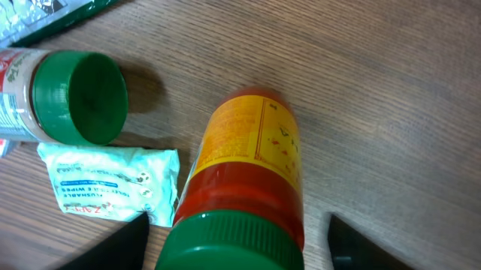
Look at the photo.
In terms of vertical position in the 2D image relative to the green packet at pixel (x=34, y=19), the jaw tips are further down.
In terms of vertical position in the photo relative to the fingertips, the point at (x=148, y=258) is further down.
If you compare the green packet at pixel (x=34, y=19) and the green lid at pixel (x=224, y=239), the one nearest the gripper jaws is the green lid.
